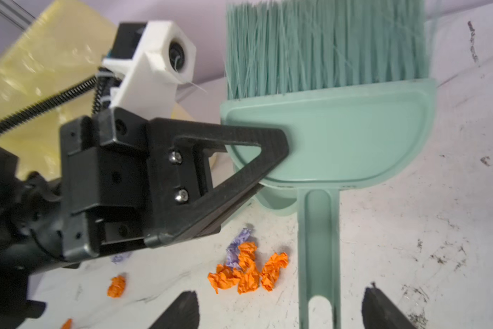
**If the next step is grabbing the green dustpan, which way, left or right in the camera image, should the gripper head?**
right

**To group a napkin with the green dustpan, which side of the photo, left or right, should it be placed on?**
right

